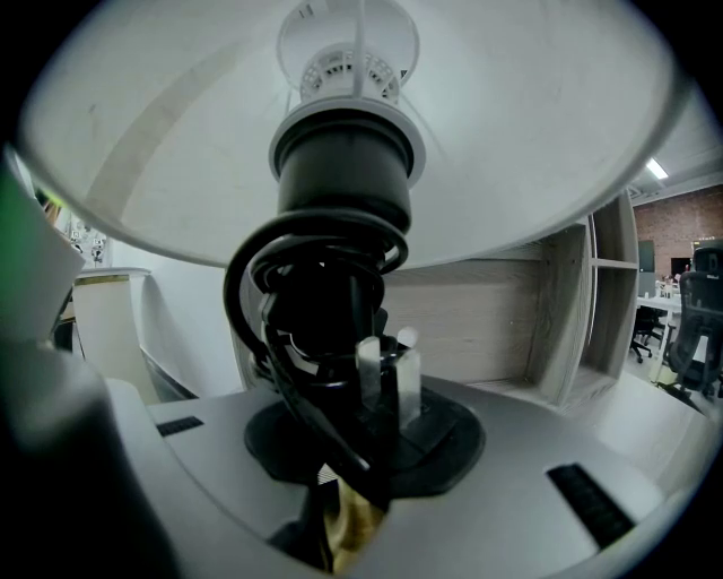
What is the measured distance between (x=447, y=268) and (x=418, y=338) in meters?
0.159

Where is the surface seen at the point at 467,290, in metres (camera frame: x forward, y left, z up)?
(0.322, -0.212, -0.005)

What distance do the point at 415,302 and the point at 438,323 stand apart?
6.9 cm

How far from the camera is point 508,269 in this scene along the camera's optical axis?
0.297m

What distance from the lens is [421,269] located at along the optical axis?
1.094 ft

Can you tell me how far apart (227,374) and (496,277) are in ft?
2.816

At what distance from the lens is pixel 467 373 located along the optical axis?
1.080 ft

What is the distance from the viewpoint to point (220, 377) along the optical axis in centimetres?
47.3

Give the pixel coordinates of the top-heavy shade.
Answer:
(543, 123)

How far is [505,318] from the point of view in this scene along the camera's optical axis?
30.6cm

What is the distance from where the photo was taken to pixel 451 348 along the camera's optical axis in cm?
33.5

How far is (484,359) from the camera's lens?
1.051ft

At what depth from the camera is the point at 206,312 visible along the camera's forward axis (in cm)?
46.5

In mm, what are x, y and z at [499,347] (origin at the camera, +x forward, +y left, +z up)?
(312, -303, -135)
